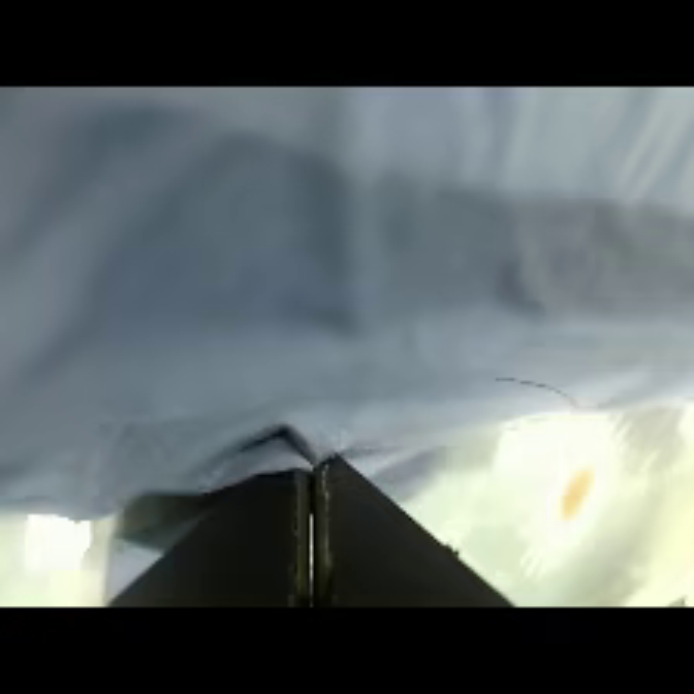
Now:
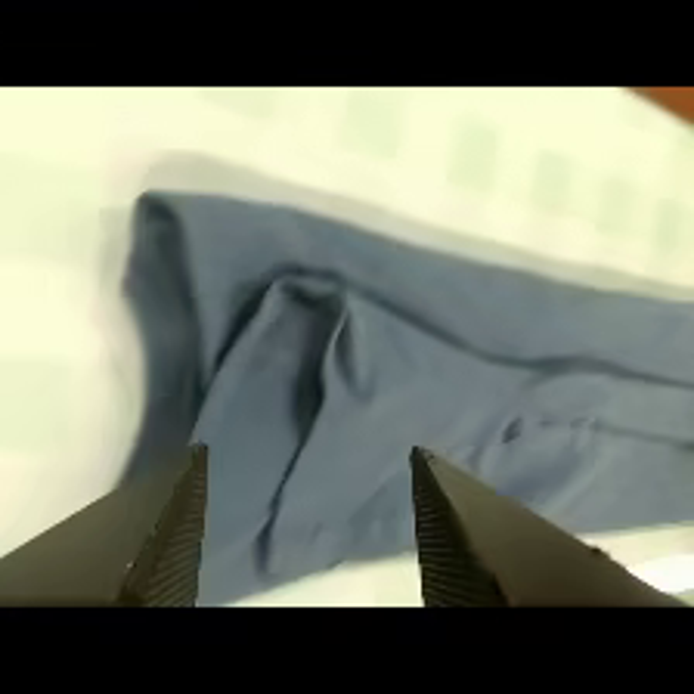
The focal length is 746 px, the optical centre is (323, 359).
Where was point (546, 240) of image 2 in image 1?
out of view
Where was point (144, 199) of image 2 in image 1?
out of view
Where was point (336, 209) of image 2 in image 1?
out of view
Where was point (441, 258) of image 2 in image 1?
out of view
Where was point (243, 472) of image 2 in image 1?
out of view
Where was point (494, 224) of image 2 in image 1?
out of view
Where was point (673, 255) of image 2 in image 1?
out of view
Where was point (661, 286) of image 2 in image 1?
out of view
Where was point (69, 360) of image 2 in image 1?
out of view
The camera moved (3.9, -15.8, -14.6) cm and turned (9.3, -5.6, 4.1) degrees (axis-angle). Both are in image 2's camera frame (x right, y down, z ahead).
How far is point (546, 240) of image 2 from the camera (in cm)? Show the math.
In image 1: out of view, so can't triangulate
Estimated depth: about 46.4 cm
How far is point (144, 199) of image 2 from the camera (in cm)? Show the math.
In image 1: out of view, so can't triangulate
Estimated depth: about 29.9 cm
